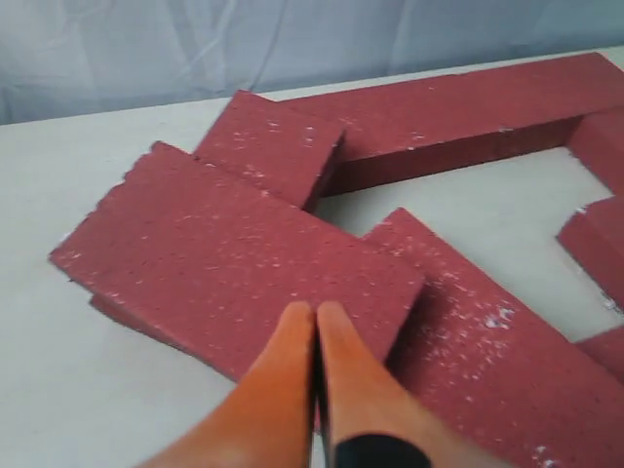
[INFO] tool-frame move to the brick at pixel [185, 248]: 0.090m to the left, 0.072m down and 0.210m forward
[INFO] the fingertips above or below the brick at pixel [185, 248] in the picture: below
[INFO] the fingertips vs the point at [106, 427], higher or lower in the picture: higher
